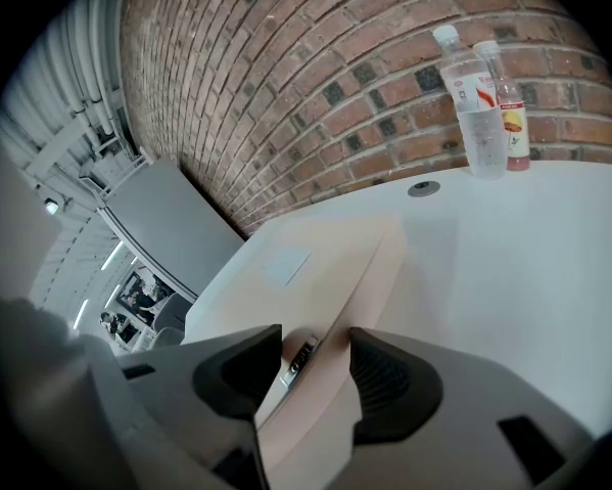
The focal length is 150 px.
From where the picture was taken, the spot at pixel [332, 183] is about 436 millimetres away.
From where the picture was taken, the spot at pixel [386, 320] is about 130 millimetres away.
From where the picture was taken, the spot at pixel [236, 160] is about 579 millimetres away.
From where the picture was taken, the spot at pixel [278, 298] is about 128 millimetres away.
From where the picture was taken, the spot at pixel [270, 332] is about 85 millimetres away.
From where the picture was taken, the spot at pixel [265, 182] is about 597 millimetres away.
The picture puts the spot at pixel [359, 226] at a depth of 140 millimetres.
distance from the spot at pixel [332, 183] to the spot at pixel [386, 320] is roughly 399 millimetres
